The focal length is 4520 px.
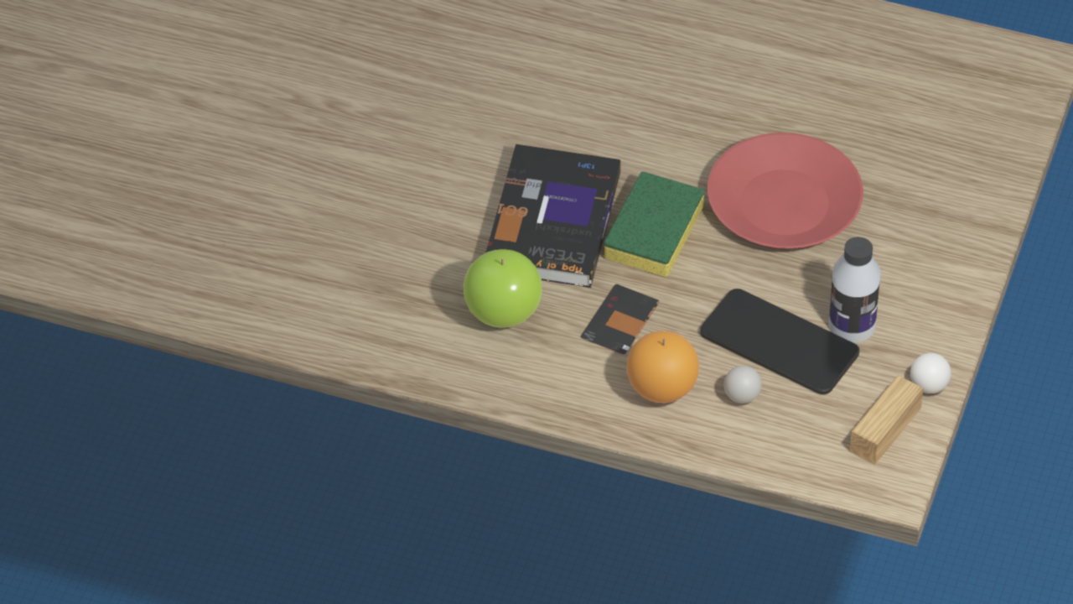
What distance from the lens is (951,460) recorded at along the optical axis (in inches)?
217.64

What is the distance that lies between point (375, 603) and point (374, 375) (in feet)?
2.163

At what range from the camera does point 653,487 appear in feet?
18.042

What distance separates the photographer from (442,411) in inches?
187.63

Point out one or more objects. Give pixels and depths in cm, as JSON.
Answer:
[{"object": "book", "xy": [556, 211], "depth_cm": 491.2}, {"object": "bottle", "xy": [855, 292], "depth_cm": 475.7}]

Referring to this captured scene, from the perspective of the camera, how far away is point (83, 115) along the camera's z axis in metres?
5.034

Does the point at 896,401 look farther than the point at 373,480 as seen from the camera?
No

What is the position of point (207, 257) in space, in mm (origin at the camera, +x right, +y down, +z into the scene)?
(-357, -49, 4897)

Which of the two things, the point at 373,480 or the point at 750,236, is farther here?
the point at 373,480

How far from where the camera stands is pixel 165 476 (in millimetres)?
5509

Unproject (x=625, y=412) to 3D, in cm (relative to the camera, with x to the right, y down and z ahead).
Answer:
(9.4, 11.6, 475.5)

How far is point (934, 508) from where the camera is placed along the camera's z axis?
5.479 metres

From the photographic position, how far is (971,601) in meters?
5.388

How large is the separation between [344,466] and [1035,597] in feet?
2.801

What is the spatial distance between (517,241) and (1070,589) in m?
0.931

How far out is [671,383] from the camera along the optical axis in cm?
471.7

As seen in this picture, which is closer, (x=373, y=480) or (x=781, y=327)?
(x=781, y=327)

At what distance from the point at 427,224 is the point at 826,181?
0.441 meters
